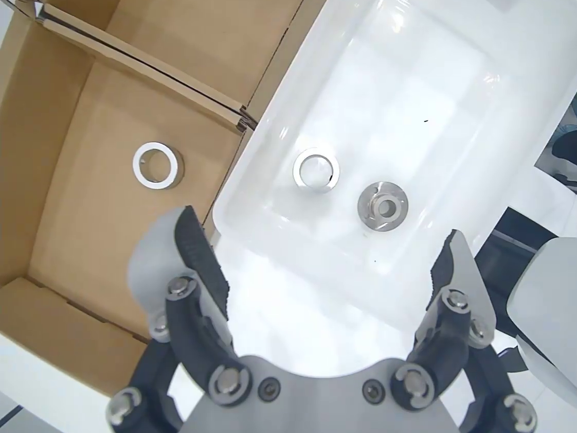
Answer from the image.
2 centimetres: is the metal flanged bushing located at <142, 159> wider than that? Yes
